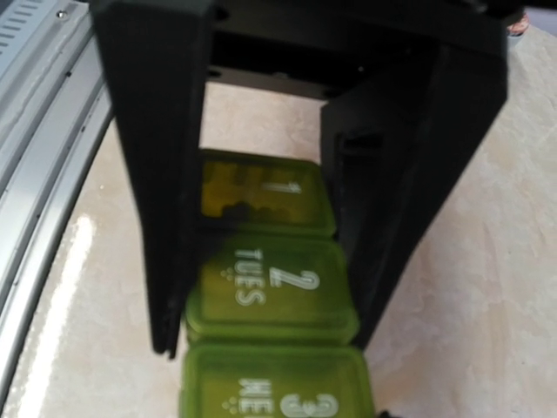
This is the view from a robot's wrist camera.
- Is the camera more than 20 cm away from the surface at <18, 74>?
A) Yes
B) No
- A)
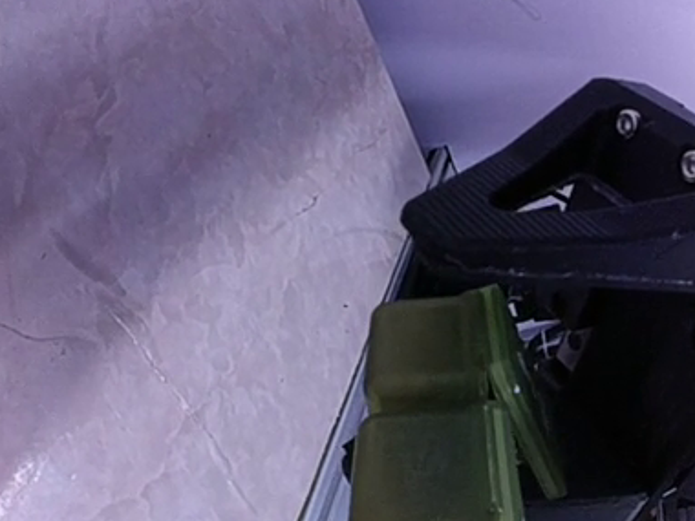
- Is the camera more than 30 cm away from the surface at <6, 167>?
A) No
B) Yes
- A)
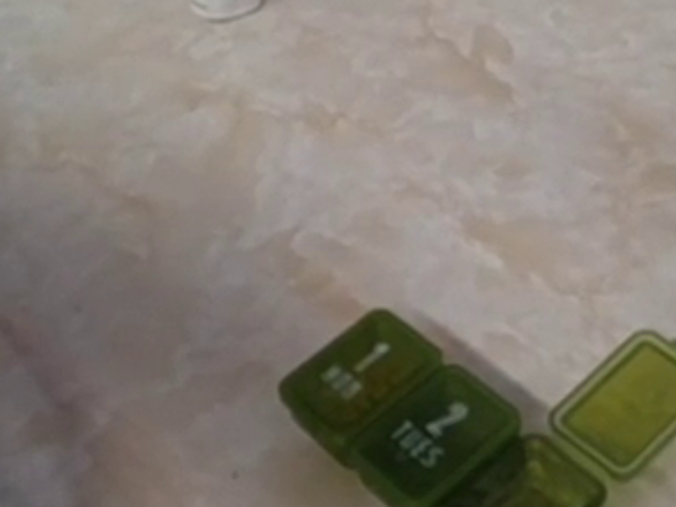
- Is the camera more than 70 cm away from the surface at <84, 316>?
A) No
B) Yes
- A)
